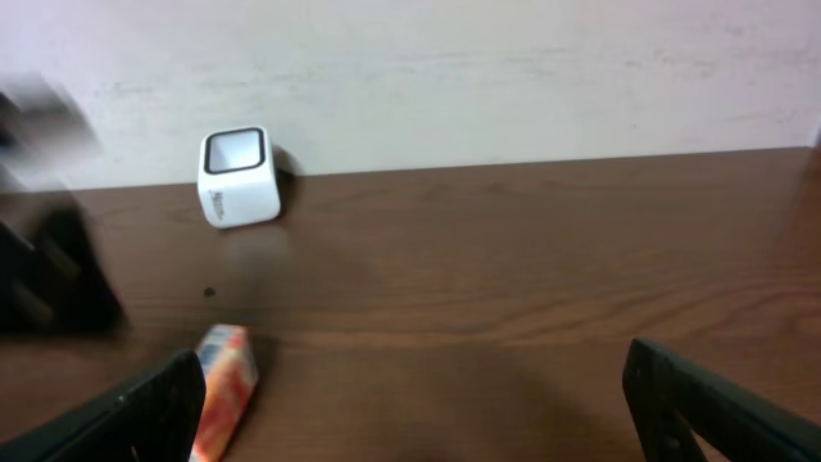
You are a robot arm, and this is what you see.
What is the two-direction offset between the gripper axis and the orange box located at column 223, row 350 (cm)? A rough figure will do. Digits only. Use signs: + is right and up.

[-11, -10]

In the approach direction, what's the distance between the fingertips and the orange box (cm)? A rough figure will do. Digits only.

13

